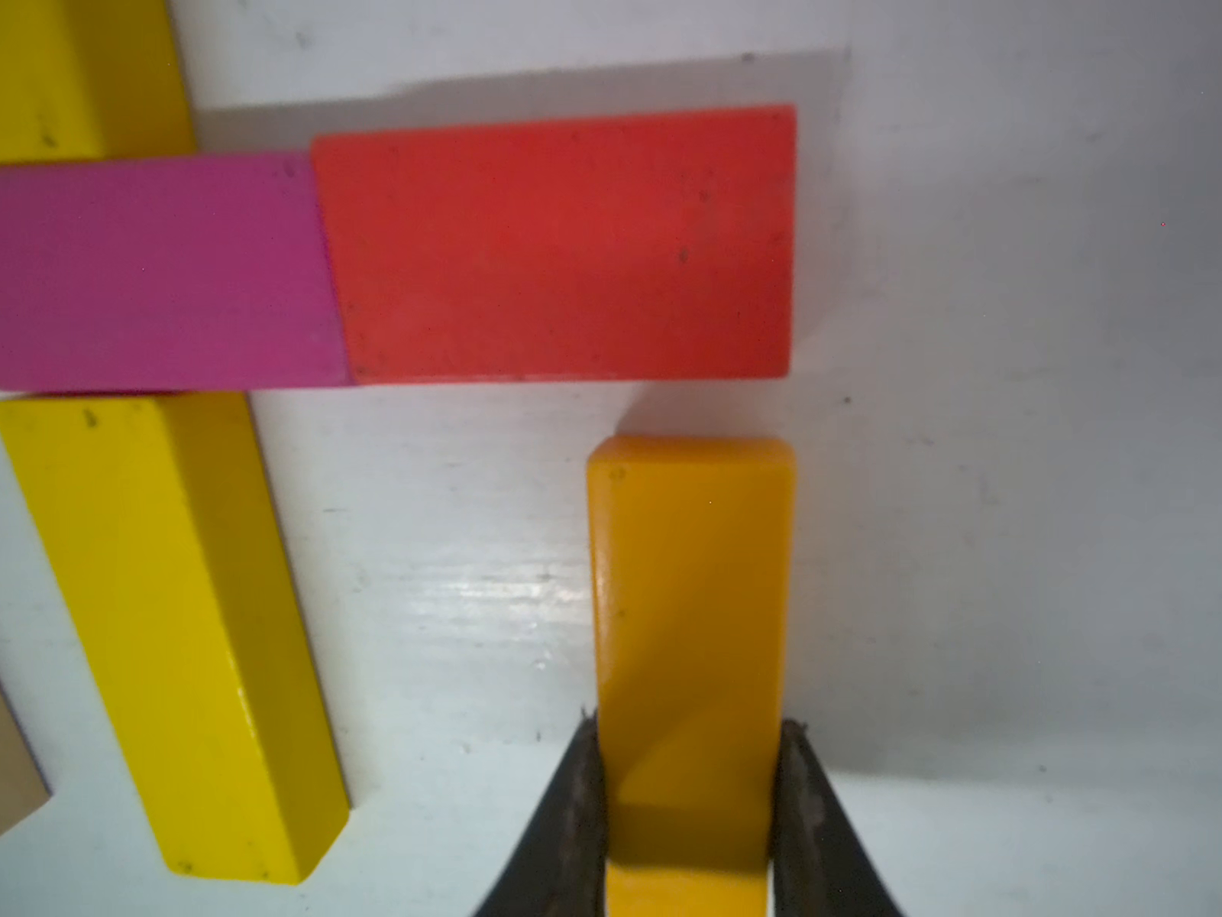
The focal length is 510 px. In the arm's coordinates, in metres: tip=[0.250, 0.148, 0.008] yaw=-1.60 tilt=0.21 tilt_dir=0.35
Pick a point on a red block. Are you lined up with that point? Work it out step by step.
Red block: pixel (557, 246)
Where the gripper would land: (707, 754)
Gap right in the picture ≈ -0.019 m
Gap up in the picture ≈ 0.080 m
Picture right, in the arm's axes = (cos(yaw), sin(yaw)) = (cos(-1.60), sin(-1.60)) = (-0.029, -1.000)
Picture up, in the arm's axes = (-sin(yaw), cos(yaw)) = (1.000, -0.029)
Move = gap right × picture right + gap up × picture up = -0.019 × (-0.029, -1.000) + 0.080 × (1.000, -0.029) = (0.081, 0.017) m
New position = tip + move = (0.250, 0.148) + (0.081, 0.017) = (0.331, 0.165) m
Distance to move = √(0.081² + 0.017²) = 0.083 m
Lined up (within 0.02 m)? 0.083 ≥ 0.02, so no
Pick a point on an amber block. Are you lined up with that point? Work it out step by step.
Amber block: pixel (690, 571)
Where the gripper would land: (707, 754)
Gap right in the picture ≈ -0.002 m
Gap up in the picture ≈ 0.040 m
Picture right, in the arm's axes = (cos(yaw), sin(yaw)) = (cos(-1.60), sin(-1.60)) = (-0.029, -1.000)
Picture up, in the arm's axes = (-sin(yaw), cos(yaw)) = (1.000, -0.029)
Move = gap right × picture right + gap up × picture up = -0.002 × (-0.029, -1.000) + 0.040 × (1.000, -0.029) = (0.040, 0.001) m
New position = tip + move = (0.250, 0.148) + (0.040, 0.001) = (0.290, 0.149) m
Distance to move = √(0.040² + 0.001²) = 0.040 m
Lined up (within 0.02 m)? 0.040 ≥ 0.02, so no
